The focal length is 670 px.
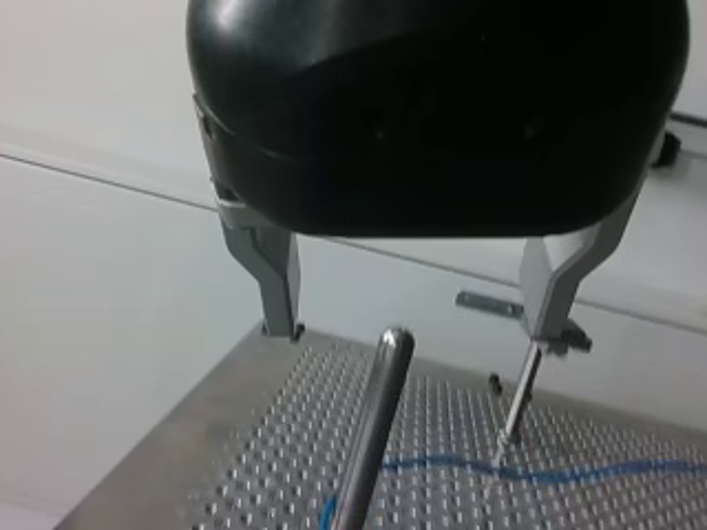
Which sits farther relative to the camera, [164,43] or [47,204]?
[164,43]

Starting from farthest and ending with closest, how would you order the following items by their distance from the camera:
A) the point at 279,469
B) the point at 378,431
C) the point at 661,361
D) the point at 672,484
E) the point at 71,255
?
the point at 71,255 → the point at 661,361 → the point at 672,484 → the point at 279,469 → the point at 378,431

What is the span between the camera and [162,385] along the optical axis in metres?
1.264

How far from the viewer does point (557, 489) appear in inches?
19.11

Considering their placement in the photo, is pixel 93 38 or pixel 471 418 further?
pixel 93 38

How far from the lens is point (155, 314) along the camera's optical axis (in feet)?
4.056

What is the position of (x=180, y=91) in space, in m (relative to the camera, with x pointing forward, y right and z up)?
(1.354, -0.344, 0.344)

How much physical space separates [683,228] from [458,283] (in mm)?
486

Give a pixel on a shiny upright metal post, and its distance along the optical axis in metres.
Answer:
[370, 431], 0.222 metres

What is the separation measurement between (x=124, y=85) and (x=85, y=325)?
49.0cm

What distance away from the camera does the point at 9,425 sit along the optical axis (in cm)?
131.5

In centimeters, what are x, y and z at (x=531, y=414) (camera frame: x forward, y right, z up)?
(62.4, 16.7, -14.0)

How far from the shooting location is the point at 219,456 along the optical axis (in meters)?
0.419

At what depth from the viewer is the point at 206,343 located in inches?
48.71

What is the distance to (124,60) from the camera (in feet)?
4.466

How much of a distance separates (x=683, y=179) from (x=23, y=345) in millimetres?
1294

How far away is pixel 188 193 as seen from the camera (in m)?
1.192
